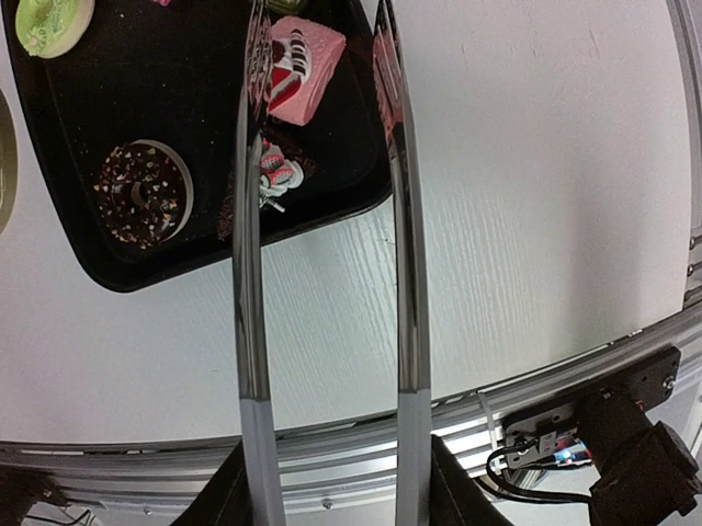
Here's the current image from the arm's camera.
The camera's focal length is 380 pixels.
sensor-to-point (86, 382) distance = 30.5 centimetres
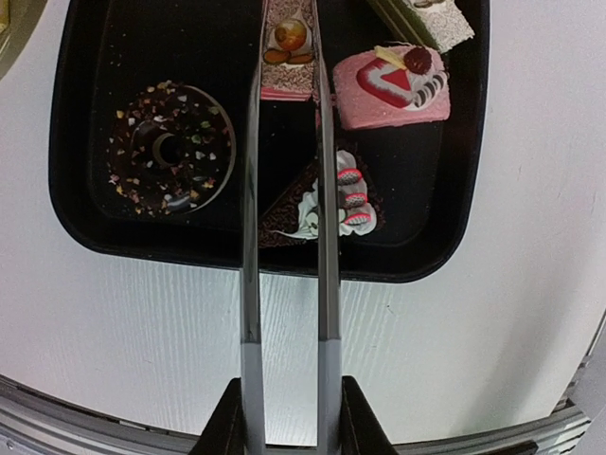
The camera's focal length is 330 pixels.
sensor-to-point (267, 111) distance = 17.0 centimetres
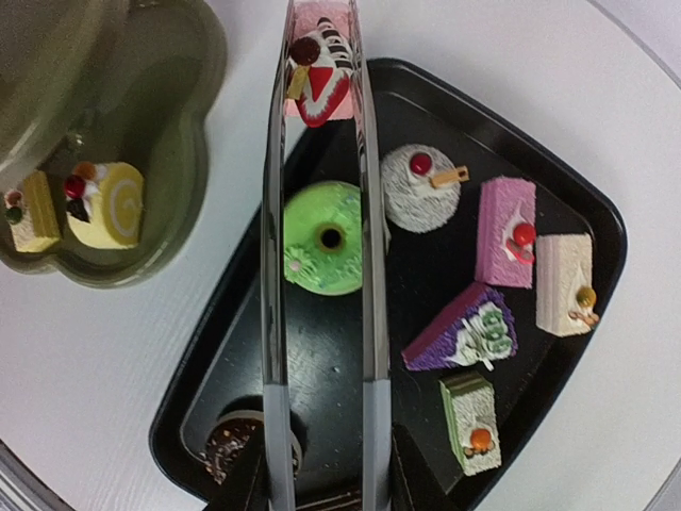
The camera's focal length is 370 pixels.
sensor-to-point (106, 367) distance = 24.7 centimetres
